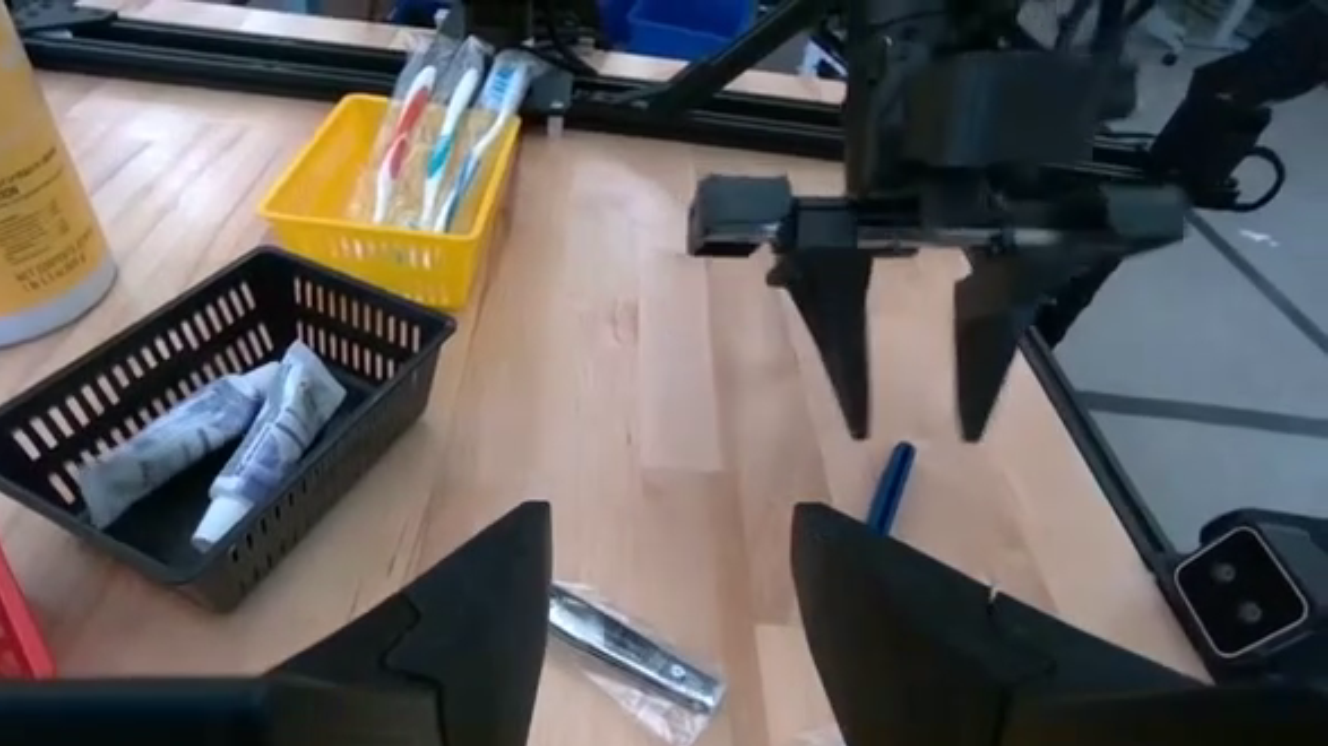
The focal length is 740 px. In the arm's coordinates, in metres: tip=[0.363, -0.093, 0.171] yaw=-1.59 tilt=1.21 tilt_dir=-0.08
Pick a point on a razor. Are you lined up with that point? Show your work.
Razor: pixel (890, 489)
Going straight down, the gripper lands: below the picture
Error right in the picture ≈ 0.144 m
Error up in the picture ≈ 0.168 m
Picture right, in the arm's axes = (cos(yaw), sin(yaw)) = (cos(-1.59), sin(-1.59)) = (-0.019, -1.000)
Picture up, in the arm's axes = (-sin(yaw), cos(yaw)) = (1.000, -0.019)
Move = error right · picture right + error up · picture up = 0.144 · (-0.019, -1.000) + 0.168 · (1.000, -0.019) = (0.165, -0.147) m
New position = tip + move = (0.363, -0.093) + (0.165, -0.147) = (0.528, -0.240) m
Distance to move = √(0.165² + (-0.147)²) = 0.221 m
Lined up (within 0.02 m)? 0.221 ≥ 0.02, so no
